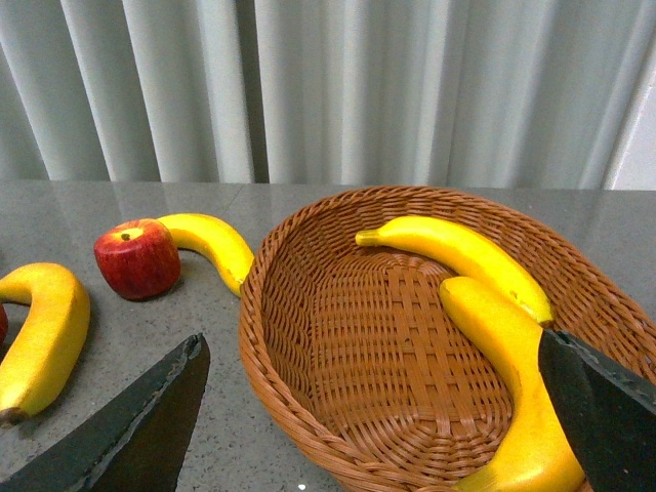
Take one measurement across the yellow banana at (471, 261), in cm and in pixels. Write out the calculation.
Actual span ~ 16.1 cm
Opposite edges: (385, 224), (544, 293)
Span in the image = sqrt((544 - 385)**2 + (293 - 224)**2) = 173 px
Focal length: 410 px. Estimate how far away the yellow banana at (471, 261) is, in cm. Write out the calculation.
Depth = focal length * actual span / span in the image = 410 * 16.1 / 173 = 38.2 cm
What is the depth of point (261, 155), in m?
0.639
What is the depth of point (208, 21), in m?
0.537
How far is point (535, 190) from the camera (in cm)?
61.9
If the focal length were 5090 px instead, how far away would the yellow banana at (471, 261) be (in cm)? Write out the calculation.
Depth = focal length * actual span / span in the image = 5090 * 16.1 / 173 = 473.7 cm
